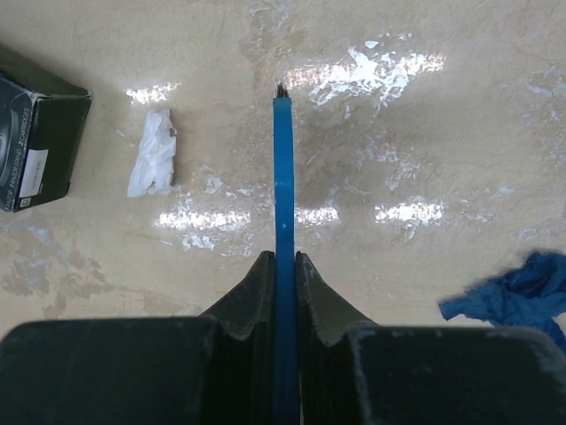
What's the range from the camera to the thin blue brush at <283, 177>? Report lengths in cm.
13.6 cm
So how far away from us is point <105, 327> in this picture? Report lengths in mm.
33 mm
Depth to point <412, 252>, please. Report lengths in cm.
26.9 cm
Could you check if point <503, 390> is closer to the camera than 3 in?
Yes
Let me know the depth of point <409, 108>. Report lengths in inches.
9.4 in
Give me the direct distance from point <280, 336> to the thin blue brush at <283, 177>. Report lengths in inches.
2.3 in
